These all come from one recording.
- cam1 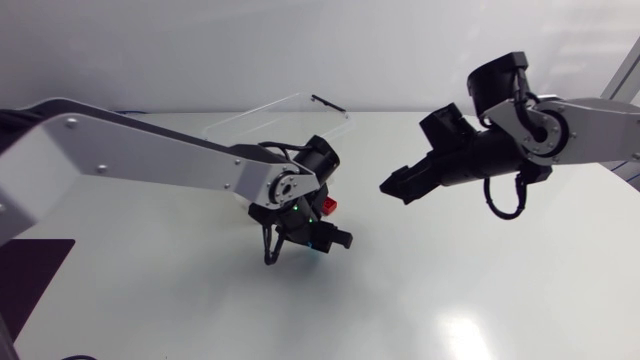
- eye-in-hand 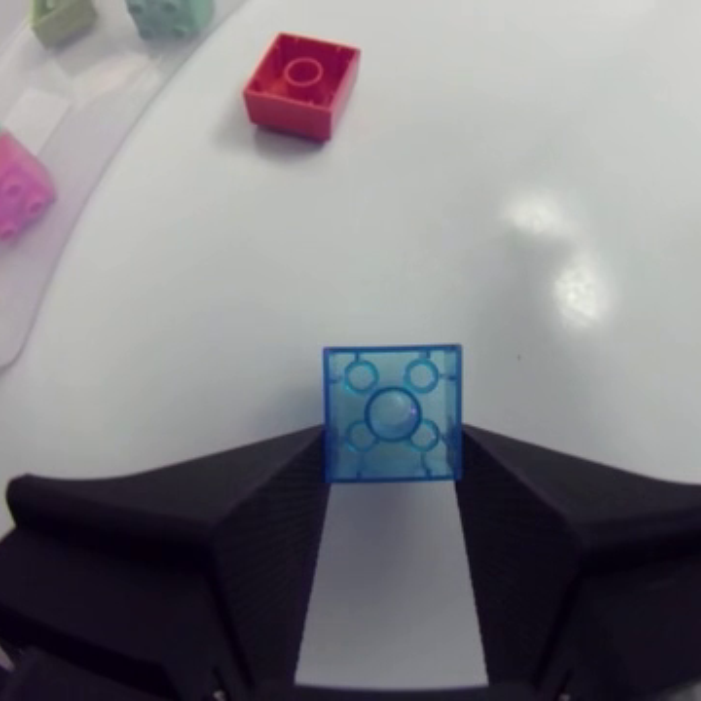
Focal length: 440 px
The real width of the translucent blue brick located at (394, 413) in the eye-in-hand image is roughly 0.032 m.
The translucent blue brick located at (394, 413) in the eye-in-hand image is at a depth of 0.103 m.
